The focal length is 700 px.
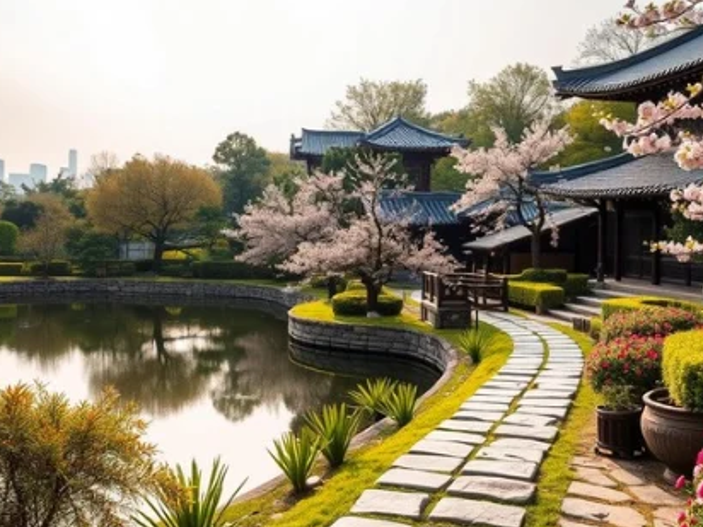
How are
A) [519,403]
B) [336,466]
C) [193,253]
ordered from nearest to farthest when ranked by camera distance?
1. [336,466]
2. [519,403]
3. [193,253]

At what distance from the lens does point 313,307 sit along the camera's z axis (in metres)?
21.9

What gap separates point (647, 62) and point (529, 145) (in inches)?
170

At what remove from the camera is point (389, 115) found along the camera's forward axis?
52.2 metres

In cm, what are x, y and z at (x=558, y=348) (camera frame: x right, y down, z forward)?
(374, 154, 1258)

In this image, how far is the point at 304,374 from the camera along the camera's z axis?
1584 centimetres

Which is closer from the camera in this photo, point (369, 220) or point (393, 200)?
point (369, 220)

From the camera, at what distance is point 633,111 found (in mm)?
30635

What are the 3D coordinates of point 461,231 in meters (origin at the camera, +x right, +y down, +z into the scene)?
(5.11, -1.51, 32.43)

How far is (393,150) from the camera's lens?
34.2 metres

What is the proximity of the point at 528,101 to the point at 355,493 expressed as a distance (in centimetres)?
4261

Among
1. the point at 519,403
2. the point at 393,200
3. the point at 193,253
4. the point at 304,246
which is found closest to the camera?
the point at 519,403

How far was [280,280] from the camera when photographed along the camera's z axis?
1405 inches

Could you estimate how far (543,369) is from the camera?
10648 millimetres

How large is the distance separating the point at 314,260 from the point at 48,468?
1569 cm

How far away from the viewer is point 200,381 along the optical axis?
15310 millimetres

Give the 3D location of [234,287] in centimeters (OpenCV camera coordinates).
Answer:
(-574, 117, 3504)

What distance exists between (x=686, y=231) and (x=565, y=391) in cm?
730

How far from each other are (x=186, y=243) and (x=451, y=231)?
785 inches

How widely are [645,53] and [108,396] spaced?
19.0 m

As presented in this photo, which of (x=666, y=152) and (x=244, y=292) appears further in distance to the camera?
(x=244, y=292)

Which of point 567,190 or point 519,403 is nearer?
point 519,403

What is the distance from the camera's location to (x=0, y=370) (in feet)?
55.6
